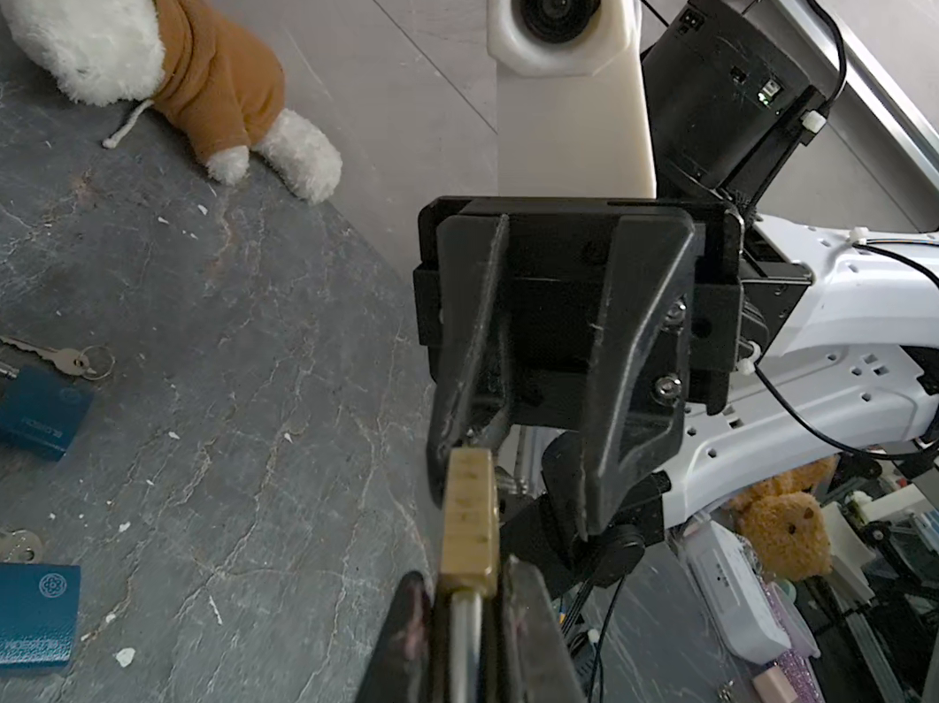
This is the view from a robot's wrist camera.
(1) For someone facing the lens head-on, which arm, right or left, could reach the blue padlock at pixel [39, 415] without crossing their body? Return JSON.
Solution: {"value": "right"}
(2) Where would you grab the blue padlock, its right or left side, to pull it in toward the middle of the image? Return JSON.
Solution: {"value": "right"}
